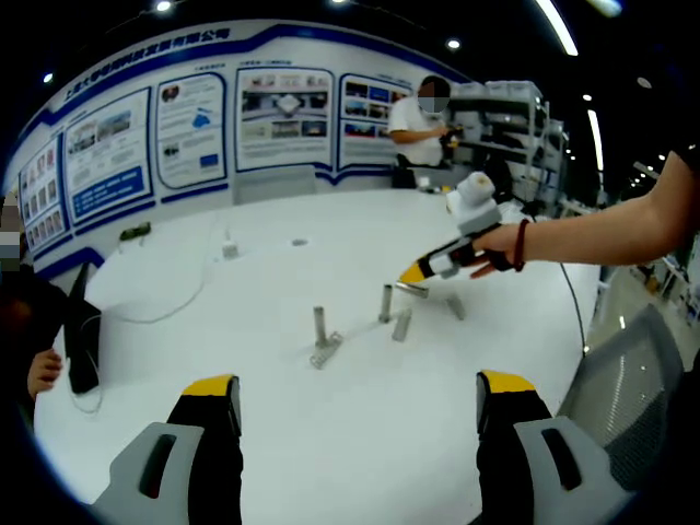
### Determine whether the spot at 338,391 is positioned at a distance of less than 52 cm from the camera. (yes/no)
Yes

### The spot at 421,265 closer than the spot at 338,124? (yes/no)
Yes

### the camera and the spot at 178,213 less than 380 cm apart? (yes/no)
Yes

